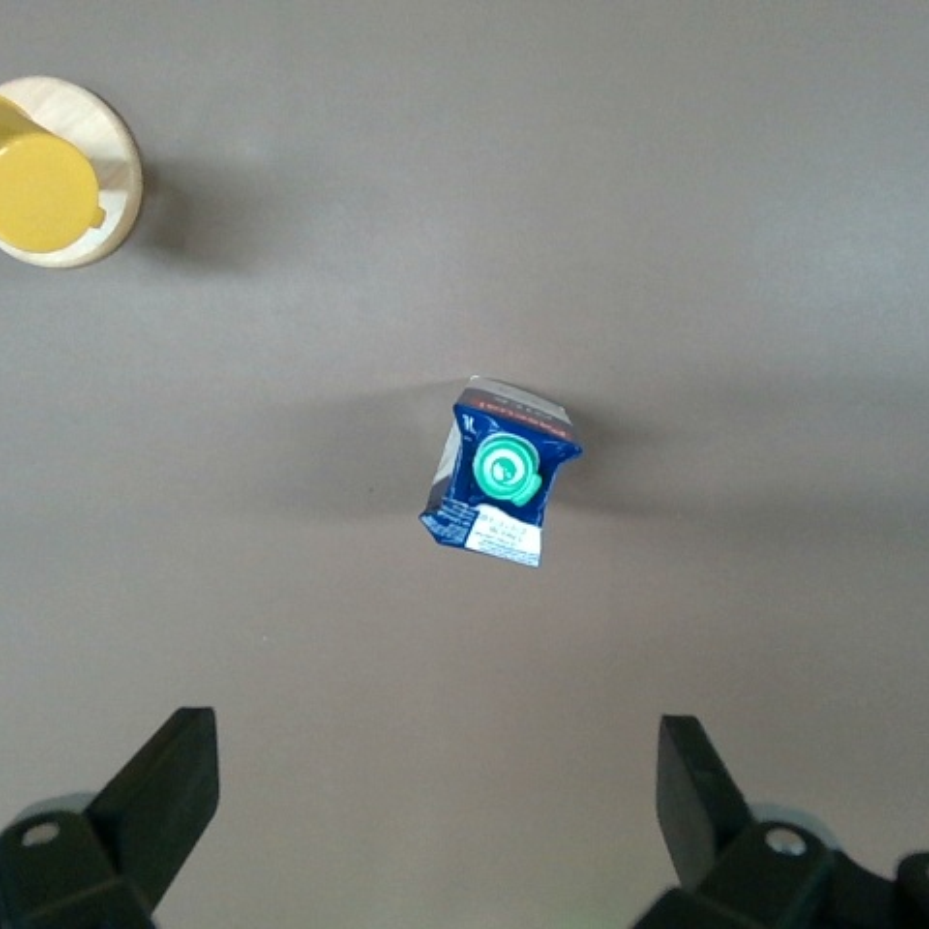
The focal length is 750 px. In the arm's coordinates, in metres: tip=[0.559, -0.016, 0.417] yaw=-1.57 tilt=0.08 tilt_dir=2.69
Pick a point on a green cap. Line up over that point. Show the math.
Green cap: at (504, 465)
Where the gripper would land: (481, 525)
Error right in the image ≈ 0.012 m
Error up in the image ≈ 0.031 m
Image right, in the arm's axes = (cos(yaw), sin(yaw)) = (cos(-1.57), sin(-1.57)) = (0.001, -1.000)
Image up, in the arm's axes = (-sin(yaw), cos(yaw)) = (1.000, 0.001)
Move = error right × image right + error up × image up = 0.012 × (0.001, -1.000) + 0.031 × (1.000, 0.001) = (0.031, -0.012) m
Target = tip + move = (0.559, -0.016) + (0.031, -0.012) = (0.590, -0.028) m
Length of the move = √(0.031² + (-0.012)²) = 0.033 m
Lined up already (within 0.02 m)? 0.033 ≥ 0.02, so no
